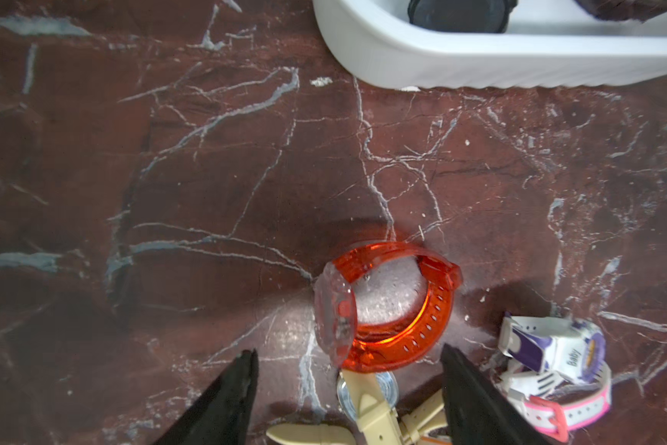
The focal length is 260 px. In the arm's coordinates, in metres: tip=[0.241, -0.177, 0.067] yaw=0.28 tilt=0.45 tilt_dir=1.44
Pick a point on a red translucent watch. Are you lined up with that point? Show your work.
Red translucent watch: at (378, 346)
Spot straight below the gripper: (340, 330)
Offset right in the picture ≈ 0.026 m
Offset up in the picture ≈ -0.025 m
Picture right, in the arm's axes = (cos(yaw), sin(yaw)) = (cos(0.28), sin(0.28)) = (0.961, 0.276)
Picture up, in the arm's axes = (-sin(yaw), cos(yaw)) = (-0.276, 0.961)
Move = offset right × picture right + offset up × picture up = 0.026 × (0.961, 0.276) + (-0.025) × (-0.276, 0.961) = (0.032, -0.017) m
Goal = tip + move = (0.241, -0.177) + (0.032, -0.017) = (0.273, -0.194) m
Length of the move = √(0.032² + (-0.017)²) = 0.036 m
Lined up (within 0.02 m)? 0.036 ≥ 0.02, so no
